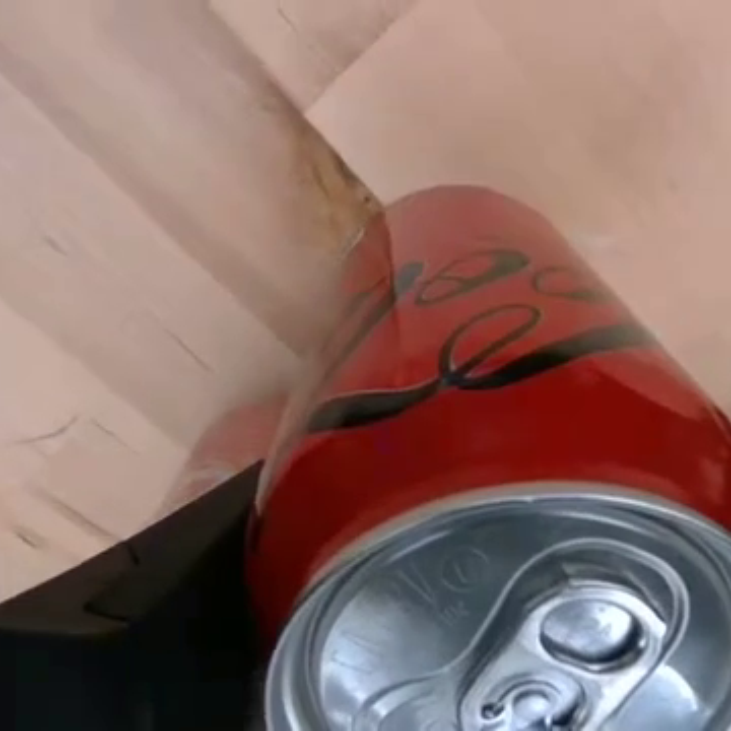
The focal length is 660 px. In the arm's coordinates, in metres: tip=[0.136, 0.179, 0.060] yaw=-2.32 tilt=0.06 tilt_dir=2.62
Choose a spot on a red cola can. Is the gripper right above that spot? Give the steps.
Red cola can: pixel (522, 506)
Going straight down, the gripper lands at: (498, 481)
Gap right in the image ≈ -0.003 m
Gap up in the image ≈ 0.025 m (as if seen from straight overhead; perspective puts the point's pixel below the landing spot)
Image right, in the arm's axes = (cos(yaw), sin(yaw)) = (cos(-2.32), sin(-2.32)) = (-0.681, -0.732)
Image up, in the arm's axes = (-sin(yaw), cos(yaw)) = (0.732, -0.681)
Move = gap right * image right + gap up * image up = -0.003 * (-0.681, -0.732) + 0.025 * (0.732, -0.681) = (0.020, -0.015) m
Target = tip + move = (0.136, 0.179) + (0.020, -0.015) = (0.156, 0.164) m
Length of the move = sqrt(0.020^2 + (-0.015)^2) = 0.025 m
Lined up (within 0.02 m)? 0.025 >= 0.02, so no
